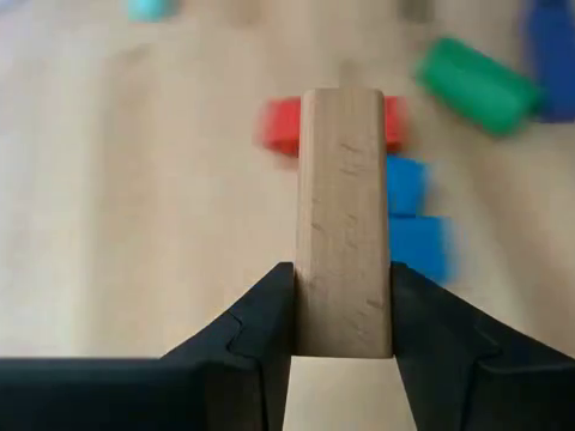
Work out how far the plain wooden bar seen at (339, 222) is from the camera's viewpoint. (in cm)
~10.3 centimeters

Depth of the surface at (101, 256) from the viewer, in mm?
~249 millimeters

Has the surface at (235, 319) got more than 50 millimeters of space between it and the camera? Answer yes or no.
yes

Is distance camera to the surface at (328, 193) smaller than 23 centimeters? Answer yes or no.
yes

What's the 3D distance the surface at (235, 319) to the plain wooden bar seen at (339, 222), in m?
~0.042 meters

